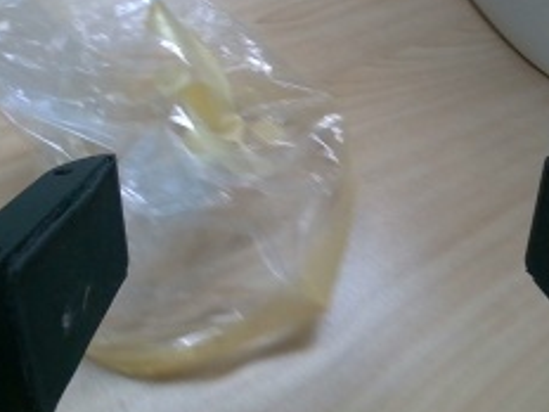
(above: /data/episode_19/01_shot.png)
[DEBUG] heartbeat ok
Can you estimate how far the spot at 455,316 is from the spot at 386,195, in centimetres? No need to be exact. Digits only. 6
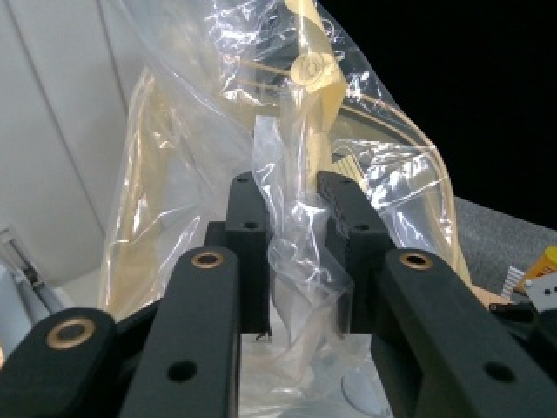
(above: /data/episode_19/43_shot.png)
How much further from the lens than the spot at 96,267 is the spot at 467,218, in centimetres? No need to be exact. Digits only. 117
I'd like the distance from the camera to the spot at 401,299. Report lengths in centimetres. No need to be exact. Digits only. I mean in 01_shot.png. 20
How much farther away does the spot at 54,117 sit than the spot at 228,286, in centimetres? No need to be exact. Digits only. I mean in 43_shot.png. 9
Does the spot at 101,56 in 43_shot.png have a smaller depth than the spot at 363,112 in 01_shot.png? yes
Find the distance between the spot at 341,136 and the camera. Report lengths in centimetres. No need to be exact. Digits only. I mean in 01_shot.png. 24
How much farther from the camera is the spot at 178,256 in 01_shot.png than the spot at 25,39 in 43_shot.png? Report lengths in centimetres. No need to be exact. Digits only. 7
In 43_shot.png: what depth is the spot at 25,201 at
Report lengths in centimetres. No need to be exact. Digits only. 16
